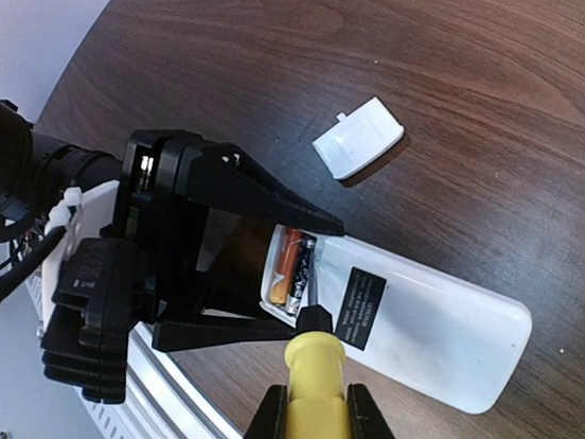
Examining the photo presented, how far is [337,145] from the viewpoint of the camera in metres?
0.210

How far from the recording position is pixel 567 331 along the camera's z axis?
0.136 metres

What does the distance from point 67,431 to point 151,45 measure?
1.390 feet

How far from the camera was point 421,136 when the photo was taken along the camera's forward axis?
192 mm

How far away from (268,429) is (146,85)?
1.116ft

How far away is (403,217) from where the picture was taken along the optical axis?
0.187 meters

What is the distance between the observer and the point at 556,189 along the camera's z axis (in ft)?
0.498

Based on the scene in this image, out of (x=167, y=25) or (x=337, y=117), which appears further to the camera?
(x=167, y=25)

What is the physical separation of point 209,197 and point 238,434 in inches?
6.27

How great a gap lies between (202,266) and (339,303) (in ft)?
0.380

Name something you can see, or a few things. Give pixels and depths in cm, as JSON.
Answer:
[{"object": "orange-red battery", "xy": [281, 264], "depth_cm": 18.2}, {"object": "remote", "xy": [433, 329], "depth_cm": 13.8}, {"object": "yellow-handled screwdriver", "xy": [314, 364], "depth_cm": 9.2}]

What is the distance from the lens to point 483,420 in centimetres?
14.5

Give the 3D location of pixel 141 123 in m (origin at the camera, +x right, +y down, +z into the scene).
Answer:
(-0.143, -0.089, 0.311)

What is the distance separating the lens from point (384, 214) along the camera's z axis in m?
0.193

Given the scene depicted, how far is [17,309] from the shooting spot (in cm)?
37.1

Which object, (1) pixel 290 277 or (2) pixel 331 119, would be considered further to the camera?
(2) pixel 331 119

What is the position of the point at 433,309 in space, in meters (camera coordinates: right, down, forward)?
(0.058, 0.038, 0.138)

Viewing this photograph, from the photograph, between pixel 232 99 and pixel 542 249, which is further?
pixel 232 99
